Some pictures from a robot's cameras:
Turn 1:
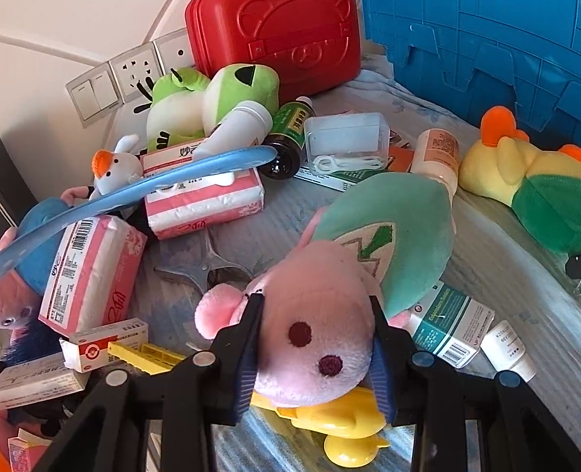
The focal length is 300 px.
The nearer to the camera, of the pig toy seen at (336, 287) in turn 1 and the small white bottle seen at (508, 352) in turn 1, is the pig toy.
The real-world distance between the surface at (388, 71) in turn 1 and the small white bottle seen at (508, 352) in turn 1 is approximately 541 mm.
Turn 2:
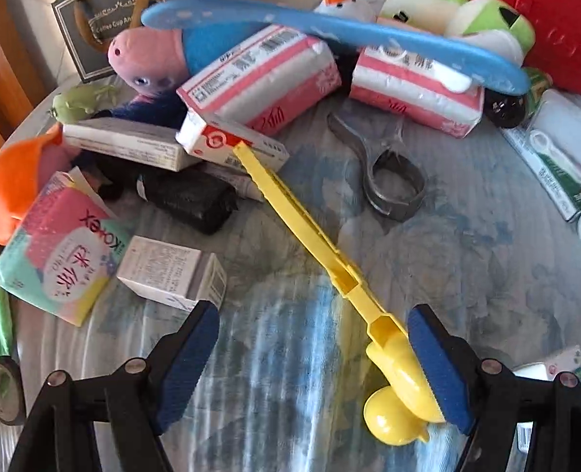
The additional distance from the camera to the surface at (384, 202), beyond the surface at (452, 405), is 128 mm.
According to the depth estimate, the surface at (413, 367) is 112 mm from the camera.
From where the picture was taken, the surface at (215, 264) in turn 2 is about 161 mm away.
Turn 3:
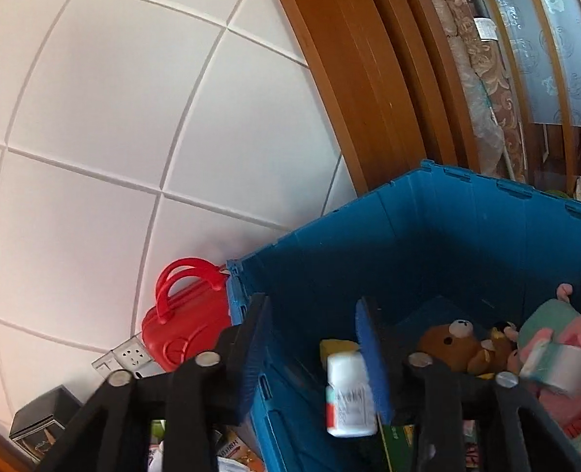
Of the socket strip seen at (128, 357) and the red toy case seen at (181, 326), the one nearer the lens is the red toy case.
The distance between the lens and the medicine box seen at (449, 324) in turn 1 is 163 mm.
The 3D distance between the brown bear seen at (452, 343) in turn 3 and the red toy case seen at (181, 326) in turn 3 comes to 477 mm.
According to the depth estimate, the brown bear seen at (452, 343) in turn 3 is 386 mm from the camera.
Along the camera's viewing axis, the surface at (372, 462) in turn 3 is 277 mm out.
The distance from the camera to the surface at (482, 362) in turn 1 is 171 mm.
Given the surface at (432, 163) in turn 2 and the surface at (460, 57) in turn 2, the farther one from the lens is the surface at (432, 163) in turn 2.
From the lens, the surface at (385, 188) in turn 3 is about 501 mm away.
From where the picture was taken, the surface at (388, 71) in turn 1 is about 503 mm away.
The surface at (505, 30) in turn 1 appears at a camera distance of 198 mm.
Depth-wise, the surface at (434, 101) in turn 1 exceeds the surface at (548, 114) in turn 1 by 191 mm.
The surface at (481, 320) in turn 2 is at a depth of 153 mm.
